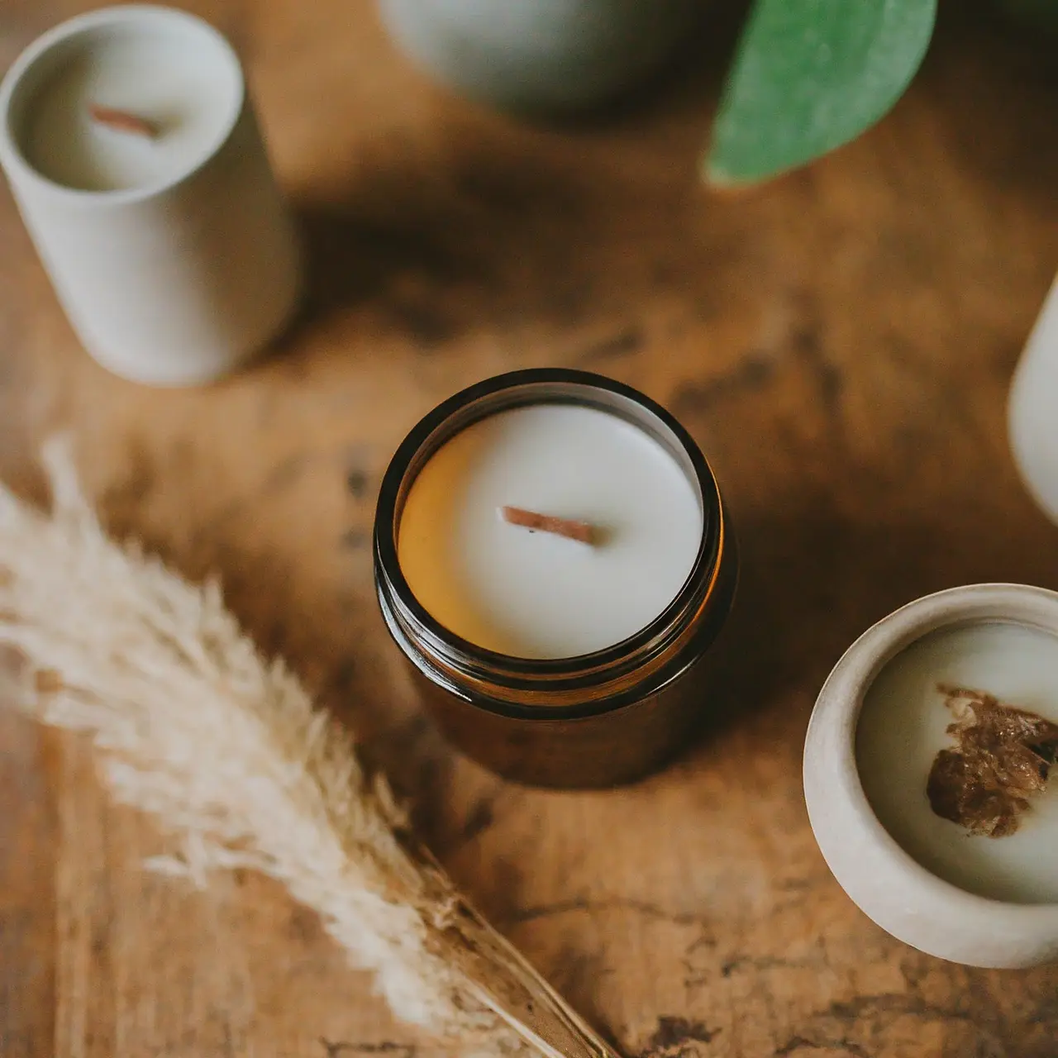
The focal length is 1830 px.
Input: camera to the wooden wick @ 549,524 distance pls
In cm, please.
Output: 37.1
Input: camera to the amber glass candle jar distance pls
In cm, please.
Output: 37.2
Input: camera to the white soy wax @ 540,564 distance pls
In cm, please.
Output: 37.3
